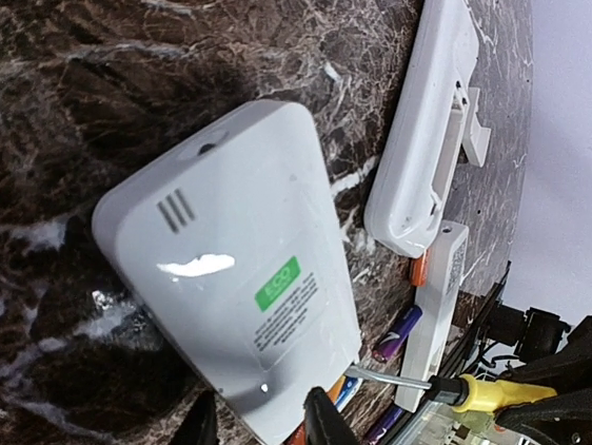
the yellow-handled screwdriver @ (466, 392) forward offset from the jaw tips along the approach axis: 1.0 in
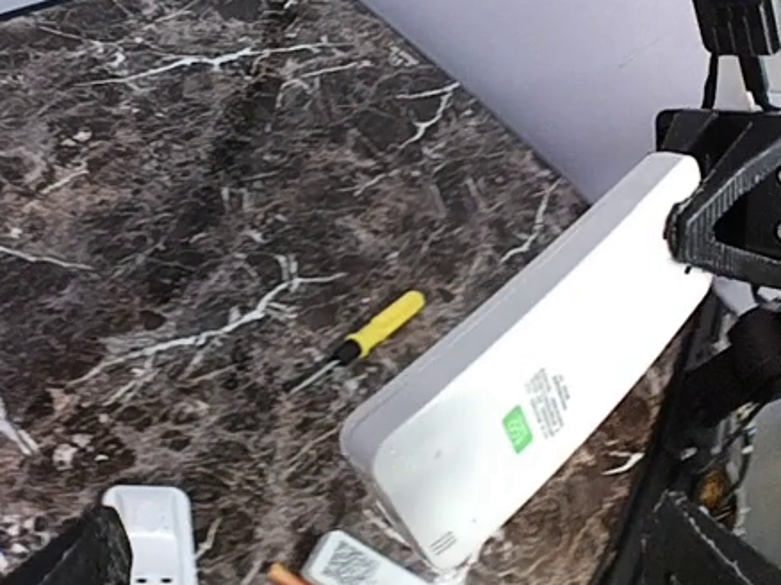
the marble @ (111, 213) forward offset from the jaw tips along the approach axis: 12.8 in
